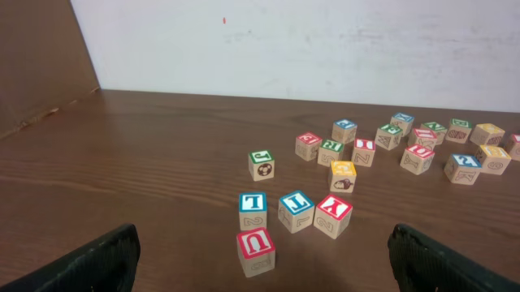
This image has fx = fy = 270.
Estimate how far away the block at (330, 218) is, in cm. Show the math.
Physical size ≈ 4.2 cm
Edge pixels: (322, 231), (342, 200)
Size in the image = sqrt((342 - 322)^2 + (231 - 200)^2) = 37 px
Depth = focal length * physical size / size in the image = 270 * 4.2 / 37 = 30.6 cm
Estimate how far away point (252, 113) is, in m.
0.55
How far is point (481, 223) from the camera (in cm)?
30.8
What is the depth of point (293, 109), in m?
0.57
